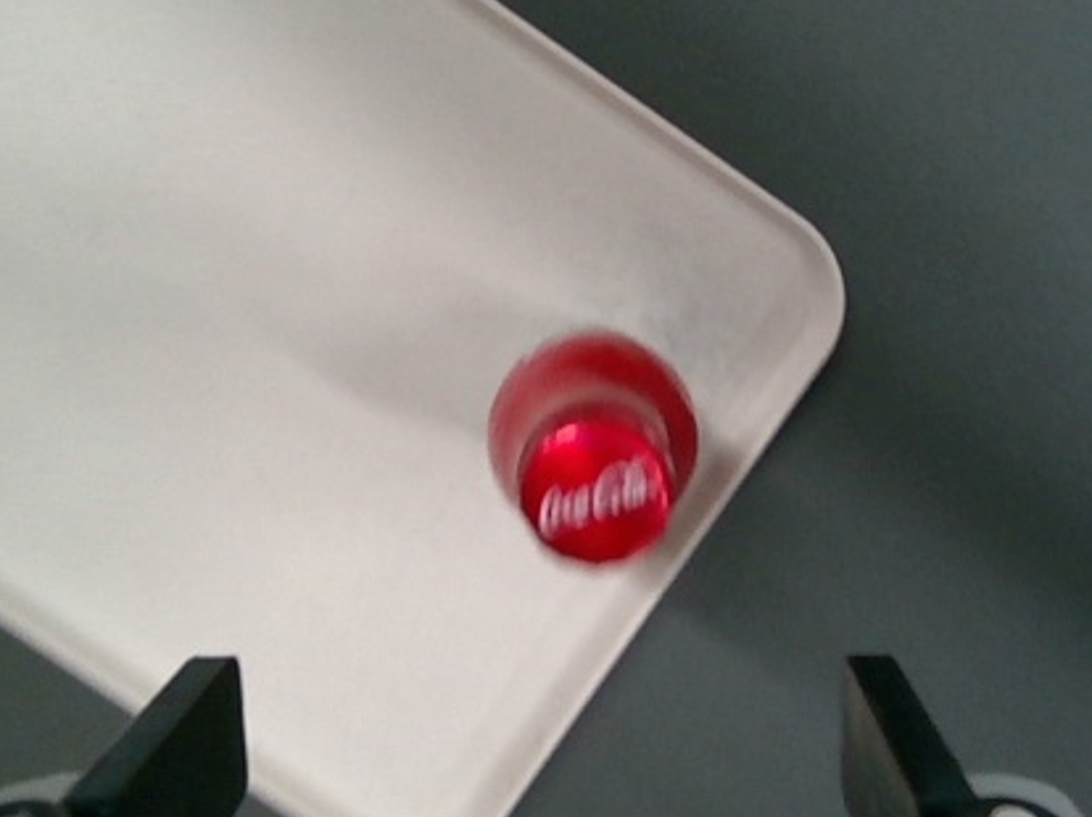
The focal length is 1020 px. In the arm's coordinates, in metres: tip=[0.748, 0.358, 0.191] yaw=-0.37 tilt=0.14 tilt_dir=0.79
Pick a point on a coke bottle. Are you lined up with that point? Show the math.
Coke bottle: at (594, 449)
Going straight down, the gripper lands at: (536, 561)
Offset right in the image ≈ 0.013 m
Offset up in the image ≈ 0.025 m
Image right, in the arm's axes = (cos(yaw), sin(yaw)) = (cos(-0.37), sin(-0.37)) = (0.932, -0.362)
Image up, in the arm's axes = (-sin(yaw), cos(yaw)) = (0.362, 0.932)
Move = offset right × image right + offset up × image up = 0.013 × (0.932, -0.362) + 0.025 × (0.362, 0.932) = (0.021, 0.019) m
Goal = tip + move = (0.748, 0.358) + (0.021, 0.019) = (0.769, 0.377) m
Length of the move = √(0.021² + 0.019²) = 0.028 m
Lined up (within 0.02 m)? 0.028 ≥ 0.02, so no
